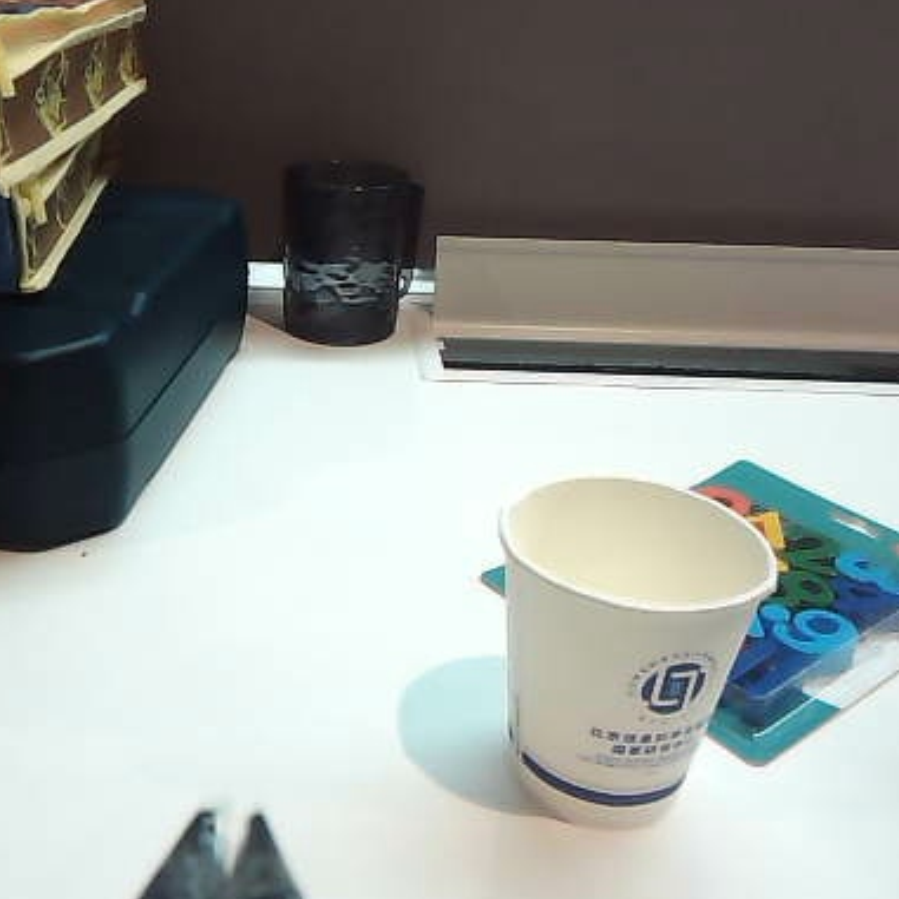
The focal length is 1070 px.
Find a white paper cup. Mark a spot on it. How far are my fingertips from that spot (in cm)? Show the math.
Where the fingertips would meet: at (227, 857), depth ≈ 9.5 cm
White paper cup: at (638, 579), depth ≈ 34.0 cm
Forward = object depth − fingertip depth = 34.0 − 9.5 = 24.5 cm
Right of the fingertips ≈ 10.6 cm
Down from the fingertips ≈ 1.0 cm
Total distance = √(forward² + right² + down²) = √(24.5² + 10.6² + 1.0²) = 26.7 cm
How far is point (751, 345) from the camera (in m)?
0.688
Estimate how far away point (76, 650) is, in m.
0.385
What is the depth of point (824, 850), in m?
0.314
